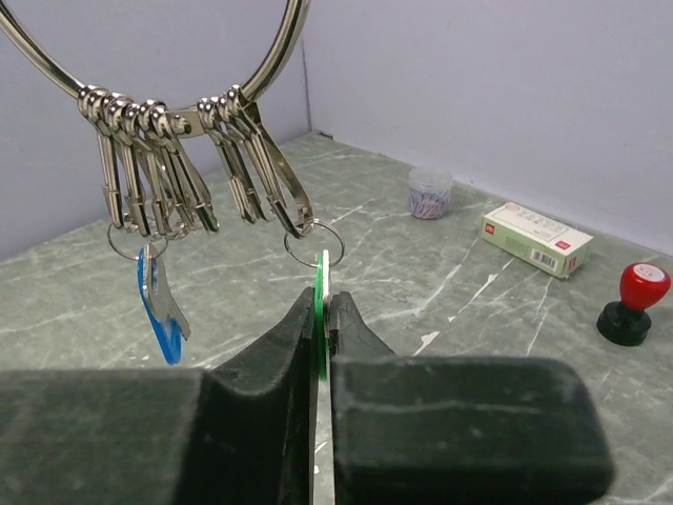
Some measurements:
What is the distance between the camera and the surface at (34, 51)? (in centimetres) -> 10.0
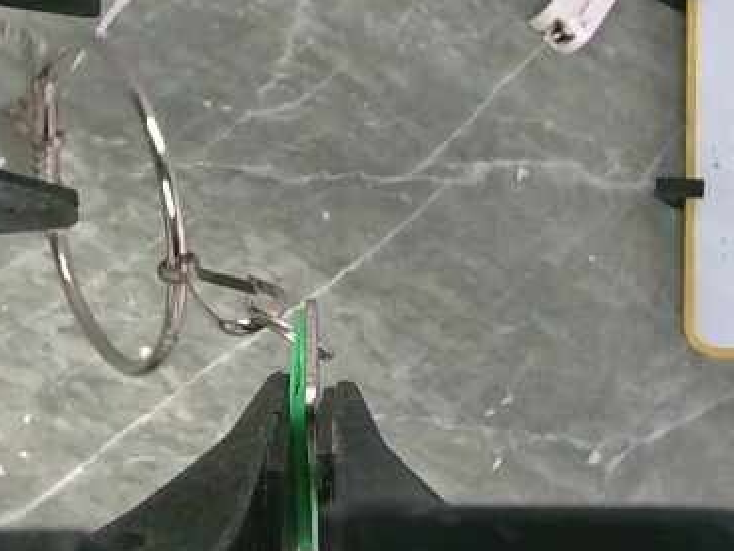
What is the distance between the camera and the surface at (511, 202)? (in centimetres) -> 52.1
